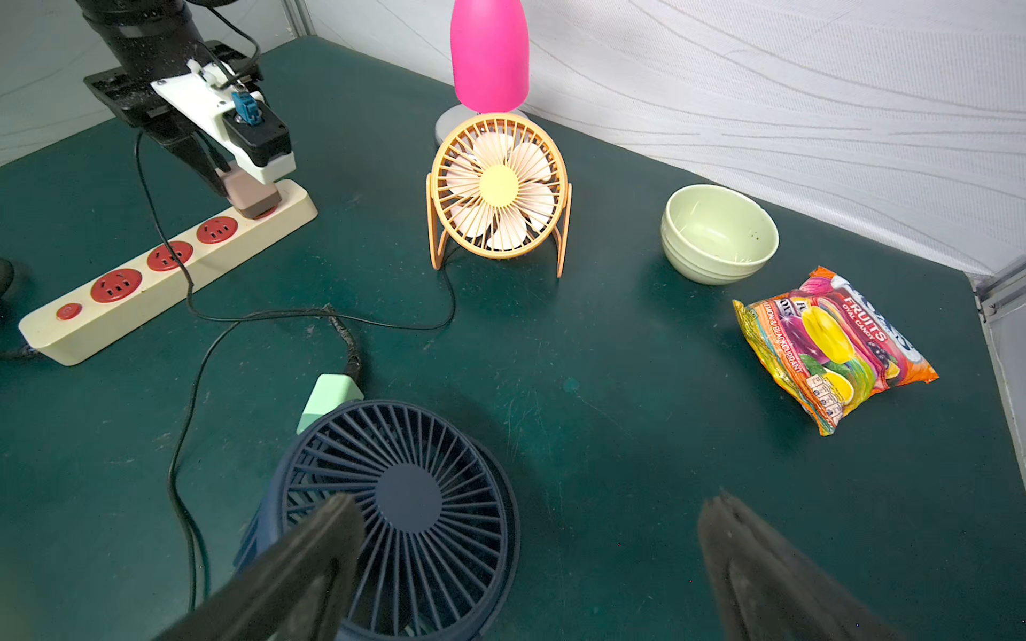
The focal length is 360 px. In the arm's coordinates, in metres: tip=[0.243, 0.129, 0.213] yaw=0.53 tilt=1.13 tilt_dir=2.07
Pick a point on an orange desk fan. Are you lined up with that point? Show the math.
Orange desk fan: at (500, 190)
Where the gripper would land, going straight down: (509, 570)
Error right in the image ≈ -0.020 m
Error up in the image ≈ 0.290 m
Image right, in the arm's axes = (cos(yaw), sin(yaw)) = (cos(0.53), sin(0.53)) = (0.863, 0.506)
Image up, in the arm's axes = (-sin(yaw), cos(yaw)) = (-0.506, 0.863)
Move = error right × image right + error up × image up = -0.020 × (0.863, 0.506) + 0.290 × (-0.506, 0.863) = (-0.164, 0.240) m
Goal = tip + move = (0.243, 0.129) + (-0.164, 0.240) = (0.079, 0.369) m
Distance to move = √((-0.164)² + 0.240²) = 0.291 m
Lined up (within 0.02 m)? 0.291 ≥ 0.02, so no
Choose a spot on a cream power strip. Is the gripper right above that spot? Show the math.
Cream power strip: at (101, 310)
Where the gripper would land, going straight down: (509, 570)
Error right in the image ≈ -0.369 m
Error up in the image ≈ 0.177 m
Image right, in the arm's axes = (cos(yaw), sin(yaw)) = (cos(0.53), sin(0.53)) = (0.863, 0.506)
Image up, in the arm's axes = (-sin(yaw), cos(yaw)) = (-0.506, 0.863)
Move = error right × image right + error up × image up = -0.369 × (0.863, 0.506) + 0.177 × (-0.506, 0.863) = (-0.408, -0.034) m
Goal = tip + move = (0.243, 0.129) + (-0.408, -0.034) = (-0.165, 0.095) m
Distance to move = √((-0.408)² + (-0.034)²) = 0.409 m
Lined up (within 0.02 m)? 0.409 ≥ 0.02, so no
